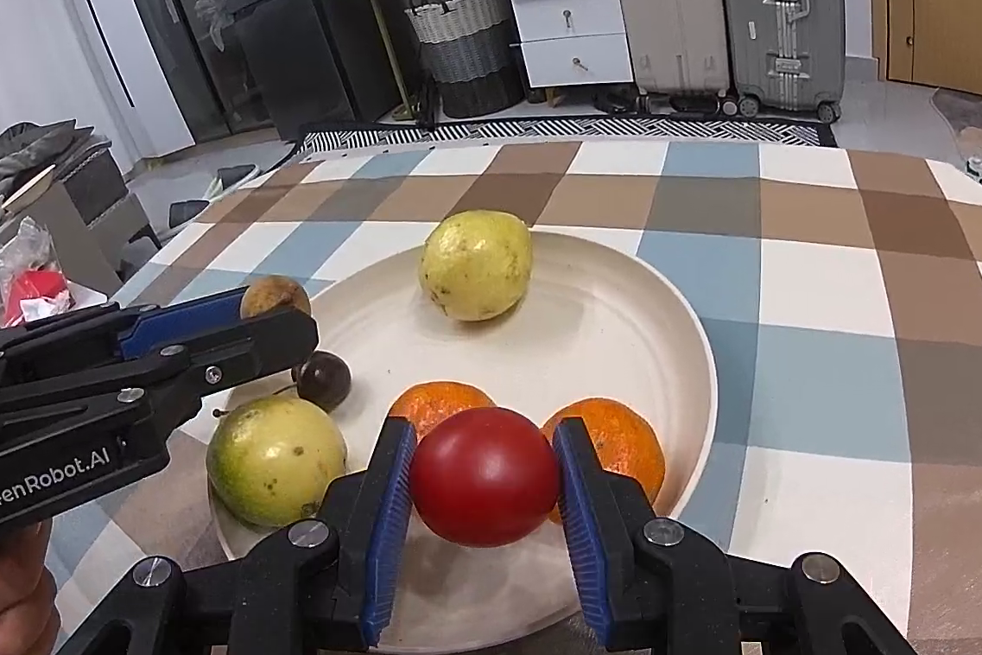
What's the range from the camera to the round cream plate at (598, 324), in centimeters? Around 24.2 cm.
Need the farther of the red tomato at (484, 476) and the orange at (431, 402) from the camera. Probably the orange.
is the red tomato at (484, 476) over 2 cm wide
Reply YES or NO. YES
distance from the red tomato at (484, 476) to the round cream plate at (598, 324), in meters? 0.149 m
